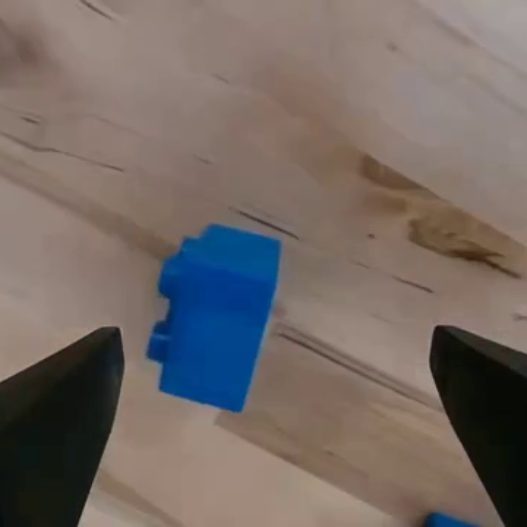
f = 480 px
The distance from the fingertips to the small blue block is 2 centimetres.
